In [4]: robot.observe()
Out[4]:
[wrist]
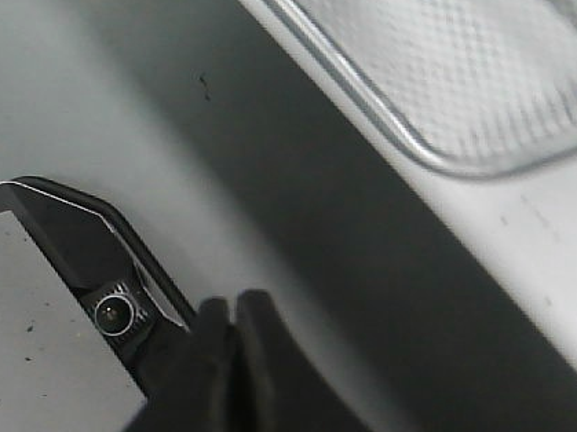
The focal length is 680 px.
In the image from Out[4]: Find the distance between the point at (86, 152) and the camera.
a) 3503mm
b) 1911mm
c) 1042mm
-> c)
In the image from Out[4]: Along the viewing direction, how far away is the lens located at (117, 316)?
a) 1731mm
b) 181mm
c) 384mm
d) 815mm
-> d)
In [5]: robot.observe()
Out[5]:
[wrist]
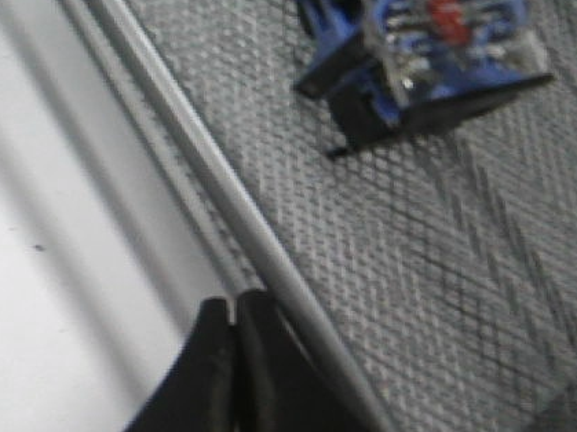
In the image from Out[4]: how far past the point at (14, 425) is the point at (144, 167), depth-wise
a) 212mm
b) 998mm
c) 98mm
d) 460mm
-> d)
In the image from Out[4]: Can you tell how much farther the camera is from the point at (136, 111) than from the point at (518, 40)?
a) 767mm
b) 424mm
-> a)
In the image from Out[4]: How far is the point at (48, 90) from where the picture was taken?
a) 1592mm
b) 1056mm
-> b)
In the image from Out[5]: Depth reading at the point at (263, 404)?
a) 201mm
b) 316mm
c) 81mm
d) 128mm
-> c)
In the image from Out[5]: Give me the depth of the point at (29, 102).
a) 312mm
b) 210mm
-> b)
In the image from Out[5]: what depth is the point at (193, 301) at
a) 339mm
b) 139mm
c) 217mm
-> c)
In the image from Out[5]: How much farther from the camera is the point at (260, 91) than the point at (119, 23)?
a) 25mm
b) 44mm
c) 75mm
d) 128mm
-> c)
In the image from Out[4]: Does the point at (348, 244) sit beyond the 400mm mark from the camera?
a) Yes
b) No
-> a)
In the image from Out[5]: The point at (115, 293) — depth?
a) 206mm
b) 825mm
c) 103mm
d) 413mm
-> a)
